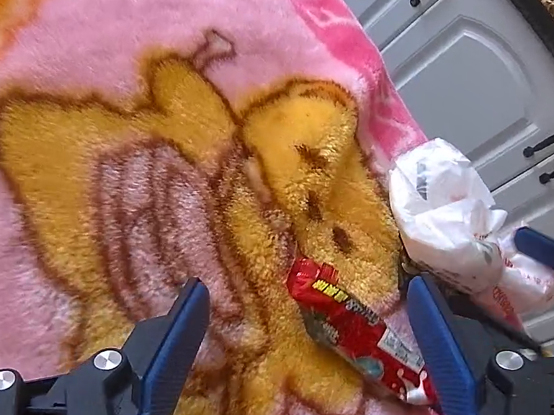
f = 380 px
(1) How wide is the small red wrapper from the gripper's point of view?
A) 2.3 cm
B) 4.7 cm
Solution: A
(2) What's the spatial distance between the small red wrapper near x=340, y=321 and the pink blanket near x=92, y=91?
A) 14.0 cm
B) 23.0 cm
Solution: A
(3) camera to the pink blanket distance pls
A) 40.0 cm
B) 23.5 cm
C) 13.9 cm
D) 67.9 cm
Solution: C
